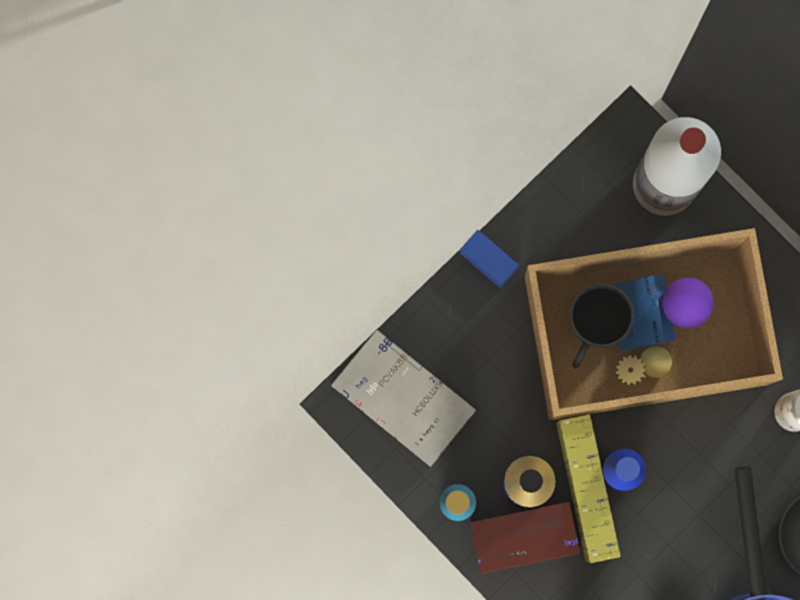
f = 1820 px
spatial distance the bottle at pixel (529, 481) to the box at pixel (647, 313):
0.29 m
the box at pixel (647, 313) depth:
2.44 m
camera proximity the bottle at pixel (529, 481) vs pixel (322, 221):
The bottle at pixel (529, 481)
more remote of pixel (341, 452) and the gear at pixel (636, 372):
Pixel (341, 452)
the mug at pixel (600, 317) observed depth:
2.45 m
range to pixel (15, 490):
3.15 m
